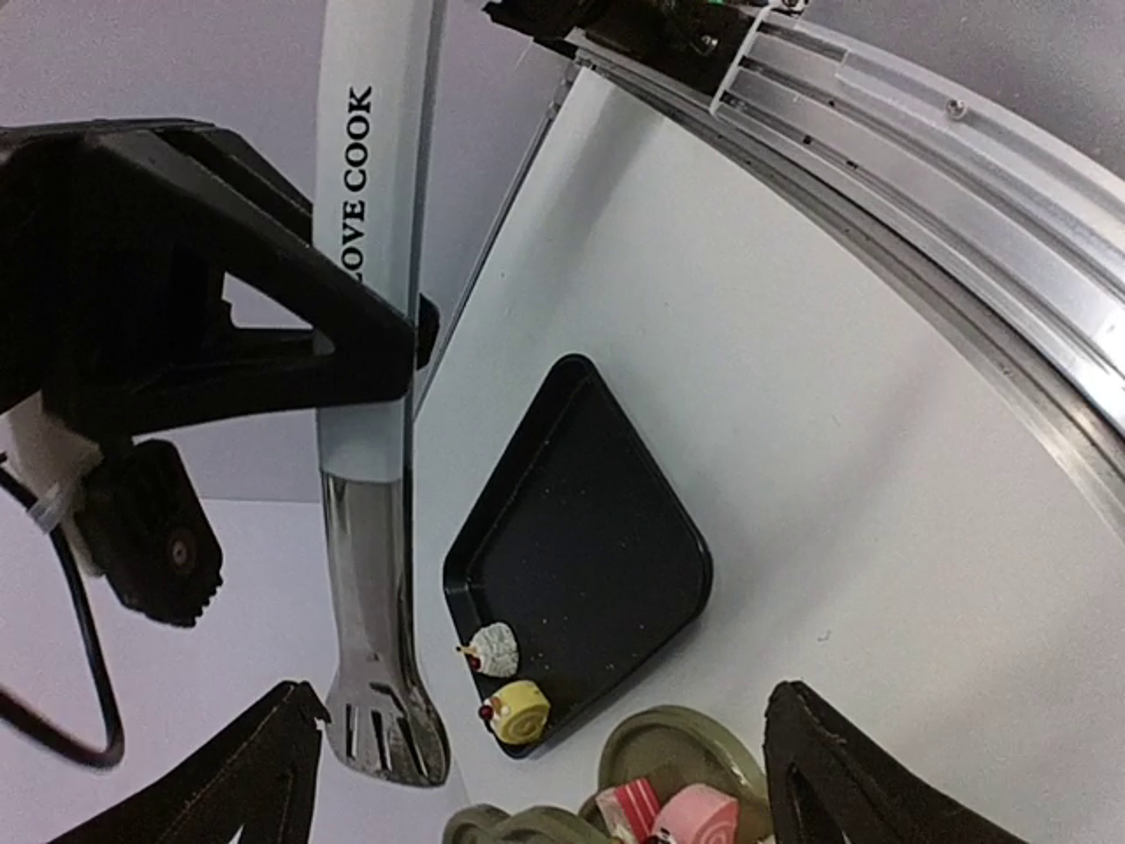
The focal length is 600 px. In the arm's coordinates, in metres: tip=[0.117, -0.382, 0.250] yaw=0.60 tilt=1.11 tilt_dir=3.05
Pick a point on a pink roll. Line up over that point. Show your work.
Pink roll: pixel (700, 816)
Where the gripper would land: (986, 569)
Gap right in the picture ≈ -0.155 m
Gap up in the picture ≈ -0.163 m
Picture right, in the arm's axes = (cos(yaw), sin(yaw)) = (cos(0.60), sin(0.60)) = (0.825, 0.565)
Picture up, in the arm's axes = (-sin(yaw), cos(yaw)) = (-0.565, 0.825)
Move = gap right × picture right + gap up × picture up = -0.155 × (0.825, 0.565) + (-0.163) × (-0.565, 0.825) = (-0.036, -0.222) m
New position = tip + move = (0.117, -0.382) + (-0.036, -0.222) = (0.081, -0.604) m
Length of the move = √((-0.036)² + (-0.222)²) = 0.225 m
Lined up before moving (within 0.02 m)? 0.225 ≥ 0.02, so no
